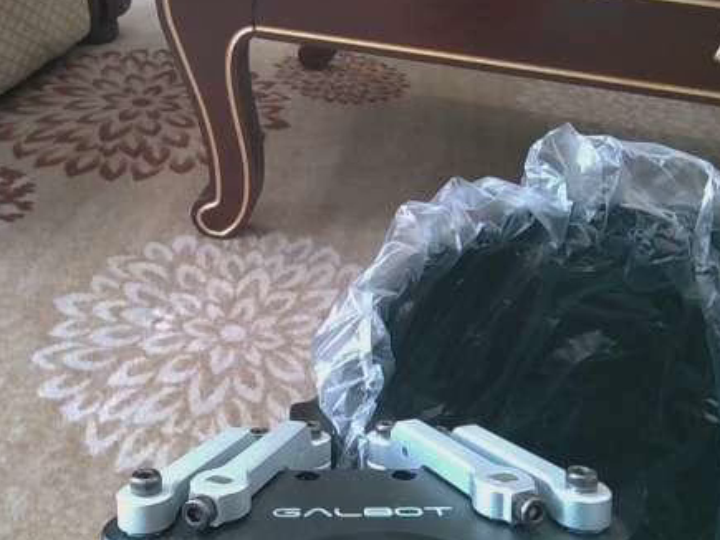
[request] Which is closer: the curved table leg at 225,106, the spot at 267,128?
[reply] the curved table leg at 225,106
[request] The spot at 5,52 is how far from the camera?
[reply] 1115 mm
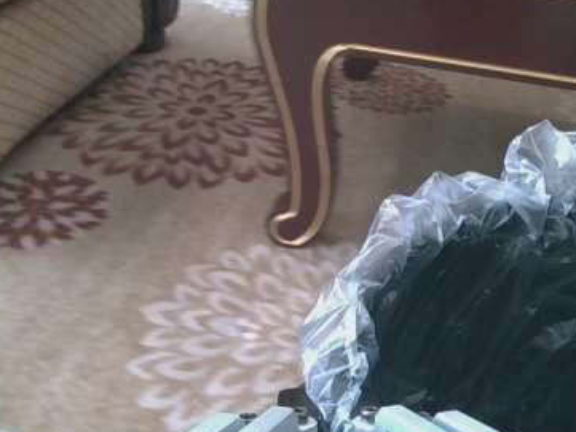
[request] Which is closer: the spot at 86,400, the curved table leg at 300,104?
[reply] the spot at 86,400
[request] The spot at 2,327 is how far from the camera?
[reply] 777 mm
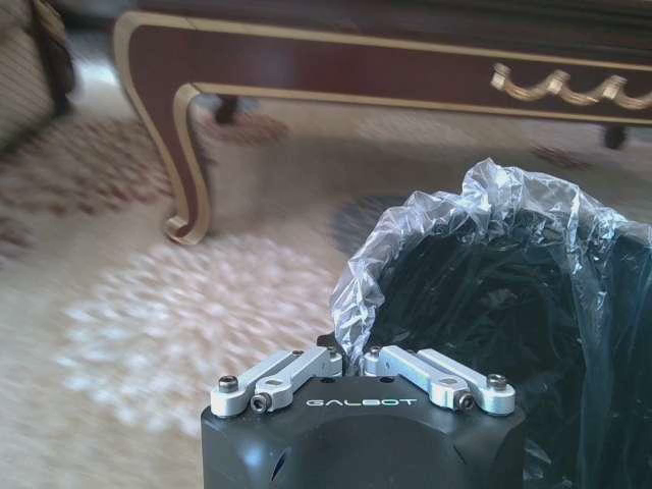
[request] Which is closer: the spot at 39,38, the spot at 343,65?
[reply] the spot at 343,65
[request] The spot at 340,194 is how far from the camera?
[reply] 1075 mm
